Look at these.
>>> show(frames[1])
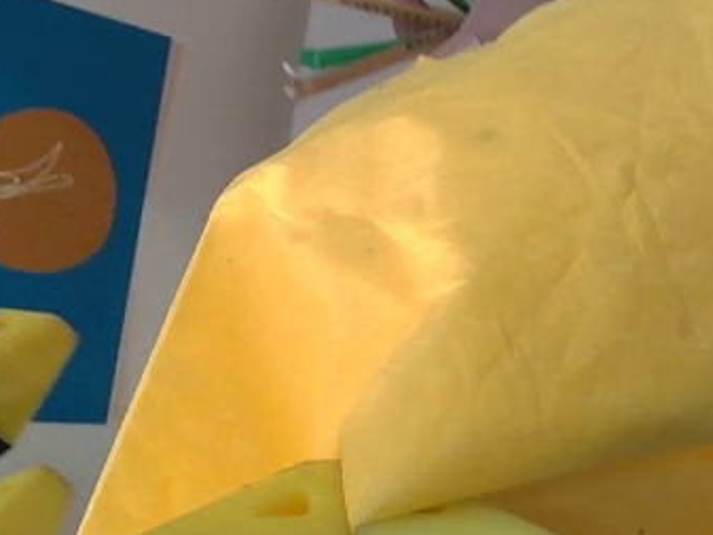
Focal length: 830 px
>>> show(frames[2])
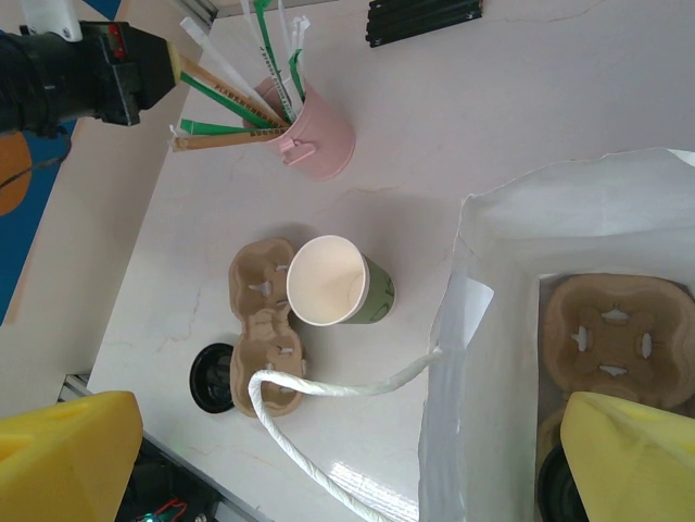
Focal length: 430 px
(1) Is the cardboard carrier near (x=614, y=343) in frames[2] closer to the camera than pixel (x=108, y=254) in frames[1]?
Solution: yes
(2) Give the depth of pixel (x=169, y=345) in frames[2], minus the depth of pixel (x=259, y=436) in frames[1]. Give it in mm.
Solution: 540 millimeters
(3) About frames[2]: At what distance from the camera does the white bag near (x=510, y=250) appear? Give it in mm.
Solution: 274 millimeters
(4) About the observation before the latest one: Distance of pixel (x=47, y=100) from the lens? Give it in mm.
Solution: 802 millimeters
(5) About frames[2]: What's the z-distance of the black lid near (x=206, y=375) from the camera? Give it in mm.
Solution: 579 millimeters
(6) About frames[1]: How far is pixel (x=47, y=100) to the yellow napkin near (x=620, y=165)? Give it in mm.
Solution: 803 millimeters
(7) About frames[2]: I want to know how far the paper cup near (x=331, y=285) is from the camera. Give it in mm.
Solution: 484 millimeters
